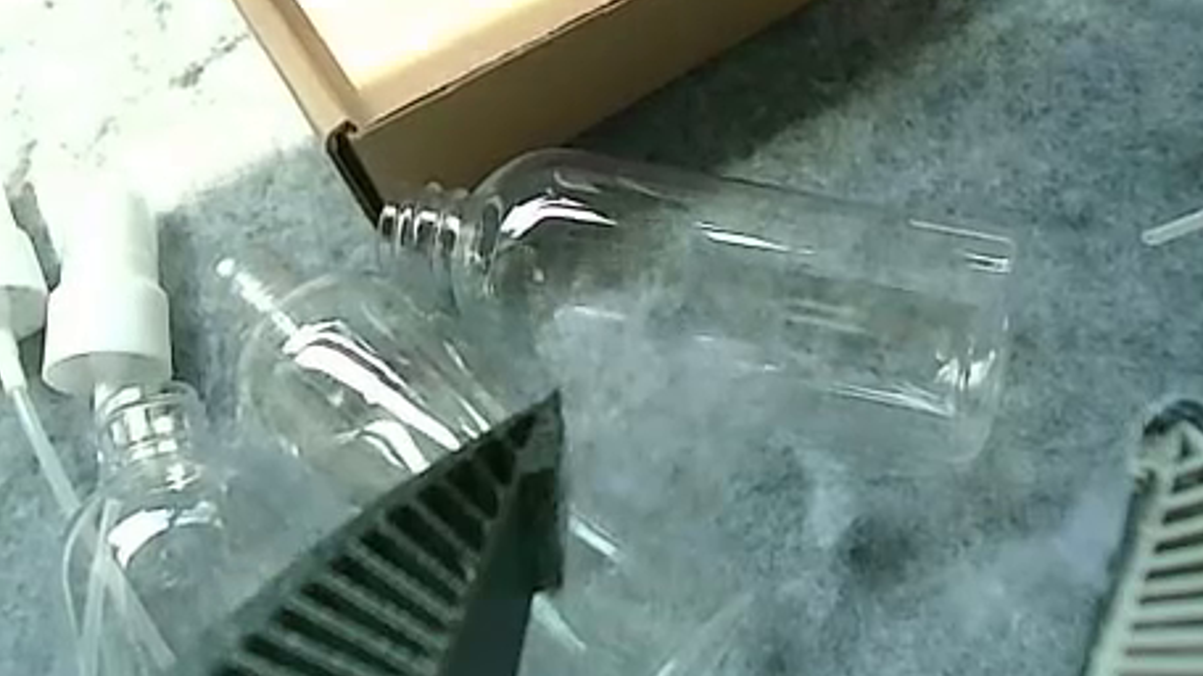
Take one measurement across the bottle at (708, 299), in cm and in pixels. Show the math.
Actual span ≈ 12.2 cm
Edge pixels: (380, 229), (1004, 364)
Apparent span = sqrt((1004 - 380)^2 + (364 - 229)^2) = 638 px
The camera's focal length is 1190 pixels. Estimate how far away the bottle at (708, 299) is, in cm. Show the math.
Depth = focal length * actual span / apparent span = 1190 * 12.2 / 638 = 22.8 cm
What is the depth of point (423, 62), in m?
0.261
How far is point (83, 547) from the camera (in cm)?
22.5
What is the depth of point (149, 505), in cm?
22.7
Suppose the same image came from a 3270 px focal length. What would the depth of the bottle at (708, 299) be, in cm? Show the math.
Depth = focal length * actual span / apparent span = 3270 * 12.2 / 638 = 62.5 cm
